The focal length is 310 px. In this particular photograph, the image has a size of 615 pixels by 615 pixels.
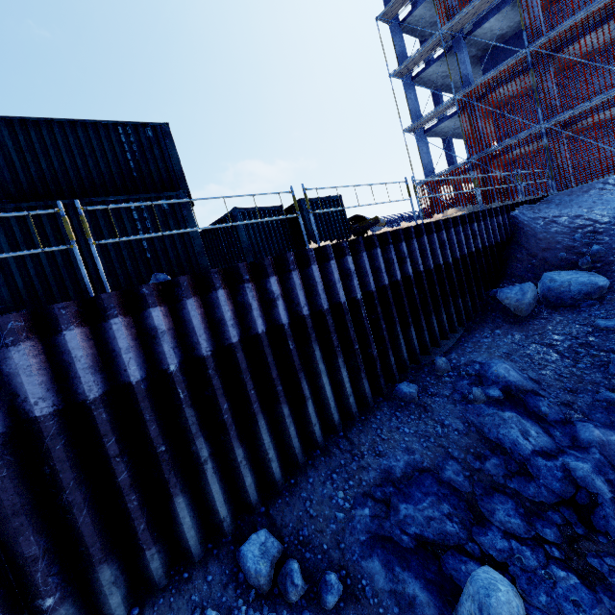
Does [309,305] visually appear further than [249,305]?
Yes

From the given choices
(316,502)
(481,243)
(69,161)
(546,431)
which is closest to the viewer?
(316,502)

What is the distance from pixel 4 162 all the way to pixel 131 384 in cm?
744

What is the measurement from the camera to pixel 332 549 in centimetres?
452

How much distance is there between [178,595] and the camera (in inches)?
161

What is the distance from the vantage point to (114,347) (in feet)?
13.4

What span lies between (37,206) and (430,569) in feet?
32.0

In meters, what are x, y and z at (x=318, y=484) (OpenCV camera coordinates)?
(0.19, 3.04, 5.28)

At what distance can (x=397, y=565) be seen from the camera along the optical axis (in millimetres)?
4223

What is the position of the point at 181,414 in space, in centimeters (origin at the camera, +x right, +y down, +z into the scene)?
(-185, 157, 451)

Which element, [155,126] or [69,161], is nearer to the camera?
[69,161]

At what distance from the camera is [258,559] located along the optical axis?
4.30 m

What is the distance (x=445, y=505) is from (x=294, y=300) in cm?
421

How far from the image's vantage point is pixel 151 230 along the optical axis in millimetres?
7836

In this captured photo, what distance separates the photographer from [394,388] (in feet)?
23.3

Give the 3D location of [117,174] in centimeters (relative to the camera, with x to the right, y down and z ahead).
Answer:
(-539, -378, 873)

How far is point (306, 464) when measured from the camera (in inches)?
220

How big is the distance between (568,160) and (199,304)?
2326cm

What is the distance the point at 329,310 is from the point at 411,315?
113 inches

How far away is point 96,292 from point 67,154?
13.5ft

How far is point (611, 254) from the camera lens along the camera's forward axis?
9531 millimetres

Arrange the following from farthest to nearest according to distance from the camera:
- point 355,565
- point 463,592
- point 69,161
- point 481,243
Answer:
point 481,243, point 69,161, point 355,565, point 463,592

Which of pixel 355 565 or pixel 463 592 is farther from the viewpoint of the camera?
pixel 355 565
